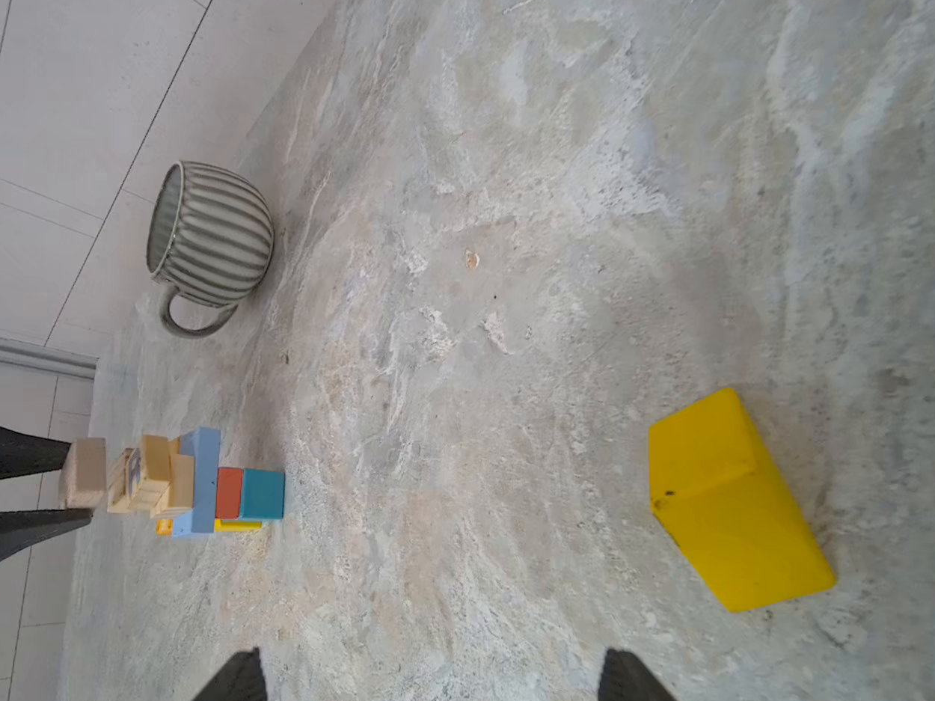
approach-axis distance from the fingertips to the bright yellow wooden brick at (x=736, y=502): 4.3 centimetres
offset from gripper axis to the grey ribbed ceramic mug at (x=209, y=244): left 15.7 centimetres and up 1.3 centimetres
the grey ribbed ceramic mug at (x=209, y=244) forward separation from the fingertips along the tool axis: 31.8 centimetres
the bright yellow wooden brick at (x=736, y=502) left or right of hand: right
